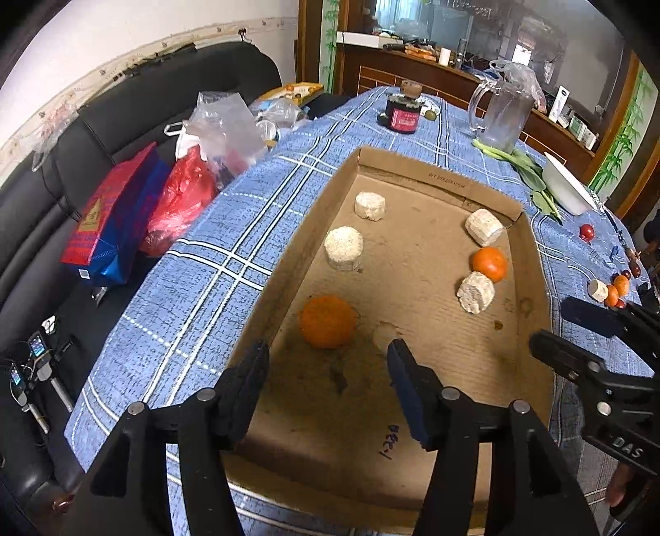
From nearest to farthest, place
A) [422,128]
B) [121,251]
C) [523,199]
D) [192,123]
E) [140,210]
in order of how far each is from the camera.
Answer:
1. [523,199]
2. [422,128]
3. [121,251]
4. [140,210]
5. [192,123]

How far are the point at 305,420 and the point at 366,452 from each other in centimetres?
4.3

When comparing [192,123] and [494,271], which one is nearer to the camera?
[494,271]

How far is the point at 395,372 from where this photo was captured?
0.100m

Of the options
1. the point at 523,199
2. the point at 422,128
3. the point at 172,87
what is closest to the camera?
the point at 523,199

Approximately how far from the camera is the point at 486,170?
1.056 feet

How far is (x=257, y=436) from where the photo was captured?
13.0 cm

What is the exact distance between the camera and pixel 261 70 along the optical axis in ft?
2.797

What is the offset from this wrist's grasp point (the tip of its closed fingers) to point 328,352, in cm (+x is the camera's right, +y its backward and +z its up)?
(0.0, -3.2, -1.5)

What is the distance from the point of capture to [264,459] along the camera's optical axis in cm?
12.2

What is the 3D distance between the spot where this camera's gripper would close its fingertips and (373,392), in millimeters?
52

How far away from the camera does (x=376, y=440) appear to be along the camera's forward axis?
0.432ft

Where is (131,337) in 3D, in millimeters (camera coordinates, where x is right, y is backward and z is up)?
(-146, -142, -44)

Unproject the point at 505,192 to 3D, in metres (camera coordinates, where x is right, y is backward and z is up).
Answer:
(0.257, -0.288, 0.123)

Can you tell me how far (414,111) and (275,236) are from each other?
308mm

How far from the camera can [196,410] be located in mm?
63

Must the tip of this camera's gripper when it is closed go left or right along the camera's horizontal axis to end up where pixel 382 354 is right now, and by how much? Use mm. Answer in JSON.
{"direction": "right", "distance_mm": 36}

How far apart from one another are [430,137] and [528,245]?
0.261 metres

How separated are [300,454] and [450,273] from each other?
182 millimetres

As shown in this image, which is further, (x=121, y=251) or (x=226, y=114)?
(x=226, y=114)

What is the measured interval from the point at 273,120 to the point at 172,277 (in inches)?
32.04

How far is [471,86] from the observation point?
628 millimetres

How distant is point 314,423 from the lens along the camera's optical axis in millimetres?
137

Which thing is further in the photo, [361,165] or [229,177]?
[229,177]

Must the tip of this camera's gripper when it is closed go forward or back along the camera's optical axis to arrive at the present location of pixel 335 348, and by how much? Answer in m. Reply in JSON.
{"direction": "forward", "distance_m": 0.034}

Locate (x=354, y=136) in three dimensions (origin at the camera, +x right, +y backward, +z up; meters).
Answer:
(0.035, -0.314, 0.197)

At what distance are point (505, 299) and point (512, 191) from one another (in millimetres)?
208
